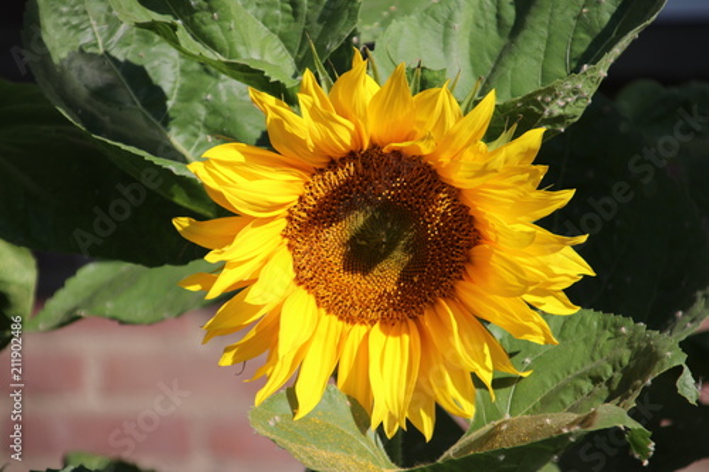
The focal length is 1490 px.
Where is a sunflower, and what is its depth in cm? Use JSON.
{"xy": [382, 248], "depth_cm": 87.9}
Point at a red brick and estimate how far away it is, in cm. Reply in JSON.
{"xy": [107, 435], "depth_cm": 216.0}
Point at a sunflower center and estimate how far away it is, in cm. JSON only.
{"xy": [379, 237], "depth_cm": 87.5}
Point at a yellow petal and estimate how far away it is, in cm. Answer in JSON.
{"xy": [393, 364], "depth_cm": 84.2}
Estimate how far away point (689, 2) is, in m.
2.00
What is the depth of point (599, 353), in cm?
81.1
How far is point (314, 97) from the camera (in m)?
0.76
